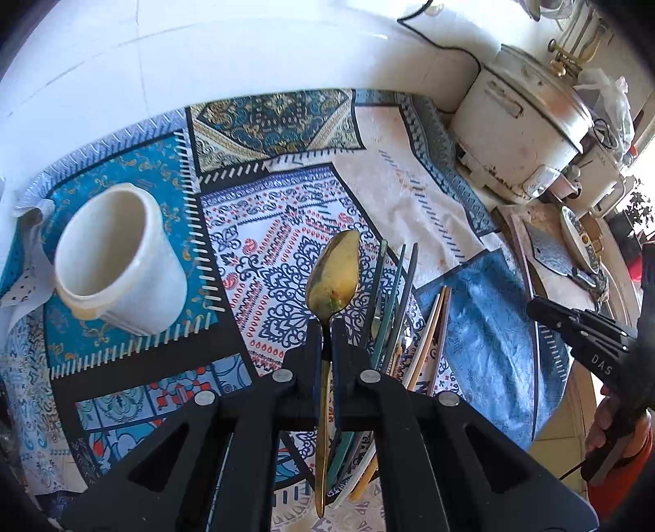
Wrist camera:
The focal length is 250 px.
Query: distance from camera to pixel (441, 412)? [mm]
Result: Depth: 61 mm.
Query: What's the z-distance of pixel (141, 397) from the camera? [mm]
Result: I'd say 144 mm.
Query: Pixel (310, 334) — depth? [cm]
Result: 10.5 cm.
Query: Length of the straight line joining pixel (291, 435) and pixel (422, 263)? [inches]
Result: My estimate is 8.7 in.
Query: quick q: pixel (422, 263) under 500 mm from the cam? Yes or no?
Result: Yes
